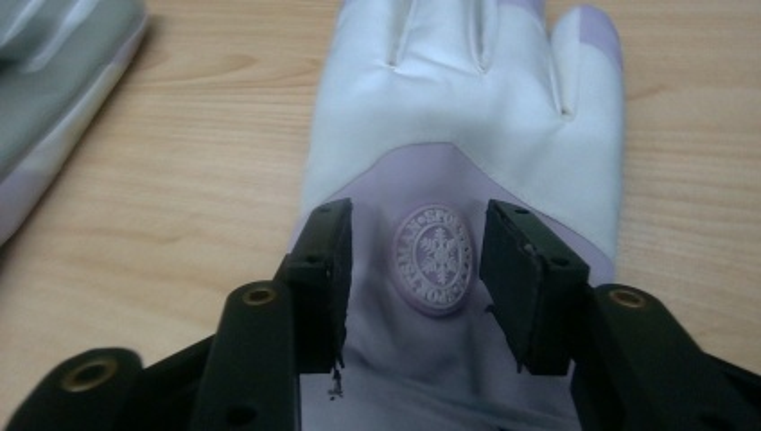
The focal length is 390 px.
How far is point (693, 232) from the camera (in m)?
0.134
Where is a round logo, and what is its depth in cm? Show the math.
Position in the image: (431, 261)
Opposite edges: (433, 205), (433, 315)
Size in the image = 315 - 205 = 110 px
True size ~ 2.8 cm
Distance from the camera = focal length * true size / size in the image = 390 * 2.8 / 110 = 9.9 cm
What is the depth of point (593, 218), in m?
0.105
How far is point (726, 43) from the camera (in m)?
0.162
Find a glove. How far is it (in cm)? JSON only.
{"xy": [469, 112], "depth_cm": 10.7}
